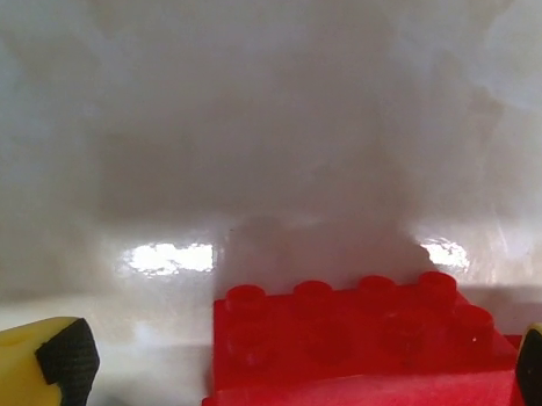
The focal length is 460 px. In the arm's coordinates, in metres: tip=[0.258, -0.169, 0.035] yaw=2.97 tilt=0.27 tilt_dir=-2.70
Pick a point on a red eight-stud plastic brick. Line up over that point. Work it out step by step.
Red eight-stud plastic brick: pixel (382, 364)
Spot straight below the gripper: (304, 343)
Error right in the image ≈ 0.014 m
Error up in the image ≈ -0.002 m
Image right, in the arm's axes = (cos(yaw), sin(yaw)) = (cos(2.97), sin(2.97)) = (-0.985, 0.171)
Image up, in the arm's axes = (-sin(yaw), cos(yaw)) = (-0.171, -0.985)
Move = error right · image right + error up · image up = 0.014 · (-0.985, 0.171) + (-0.002) · (-0.171, -0.985) = (-0.013, 0.004) m
Goal = tip + move = (0.258, -0.169) + (-0.013, 0.004) = (0.245, -0.165) m
Distance to move = √((-0.013)² + 0.004²) = 0.014 m
Lined up already (within 0.02 m)? 0.014 < 0.02, so yes
